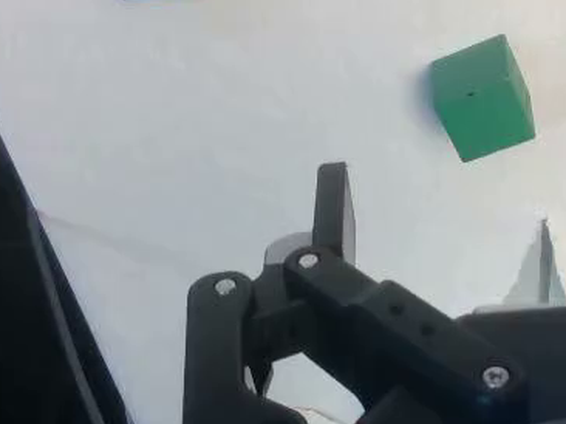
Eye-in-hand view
Q1. If the image centre were the origin and the x-axis pointed left, would the green cube seen at 481,99's x value be positive or negative?
a: negative
b: positive
A1. a

Q2. Which way should the camera pan to bring the green cube seen at 481,99 to the centre of the view, left or right?
a: right
b: left
A2. a

